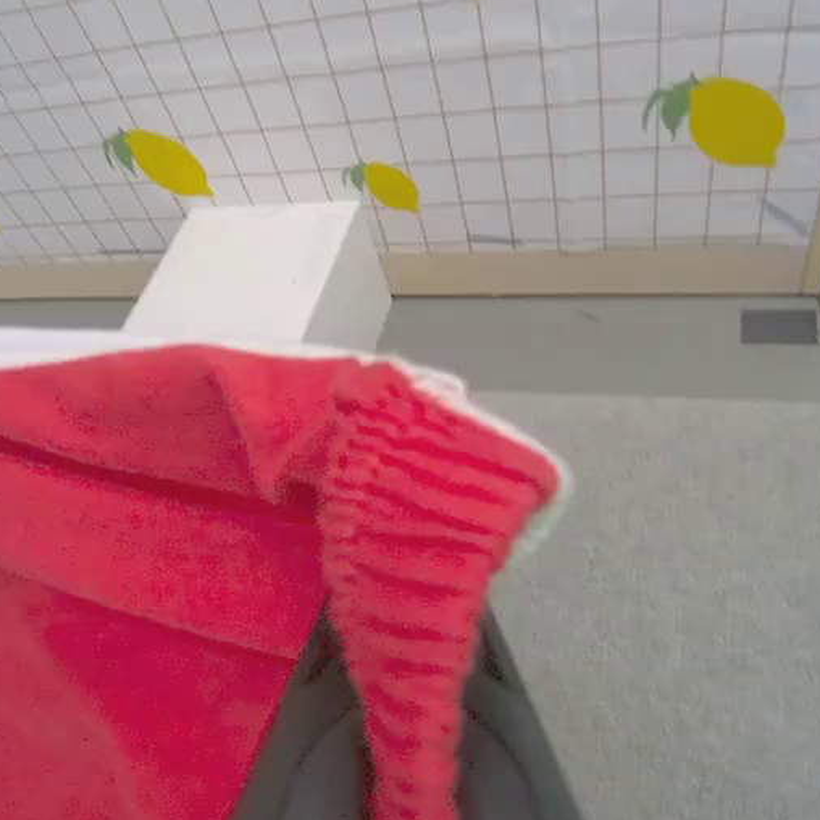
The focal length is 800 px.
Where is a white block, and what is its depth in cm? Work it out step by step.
Pixel: (271, 270)
Edge pixels: (159, 264), (384, 277)
Span in the image = sqrt((384 - 159)^2 + (277 - 264)^2) = 225 px
Physical span ≈ 23.2 cm
Depth = focal length * physical span / span in the image = 800 * 23.2 / 225 = 82.5 cm
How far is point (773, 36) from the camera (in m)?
0.554
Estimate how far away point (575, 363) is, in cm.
74.7
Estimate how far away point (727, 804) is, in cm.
23.9
